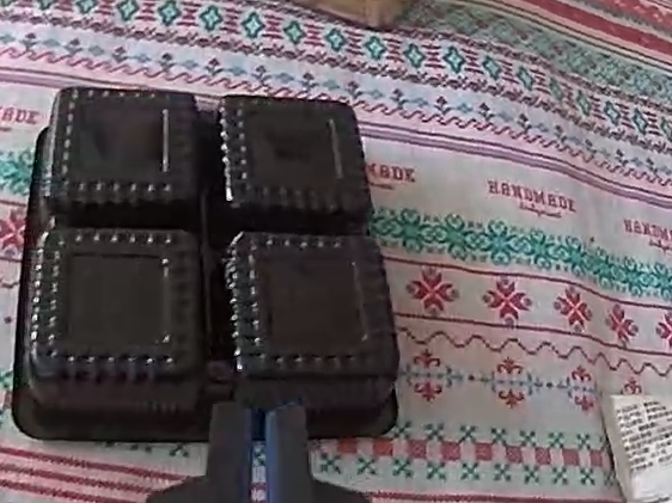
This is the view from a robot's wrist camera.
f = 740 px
the black plastic compartment tray at <356, 399> est. width ... 10.3 cm
true width of the black four-cell plastic tray at <197, 253> ... 10.2 cm
depth of the black four-cell plastic tray at <197, 253> ... 20.5 cm
measured depth of the black plastic compartment tray at <356, 399> ... 20.1 cm
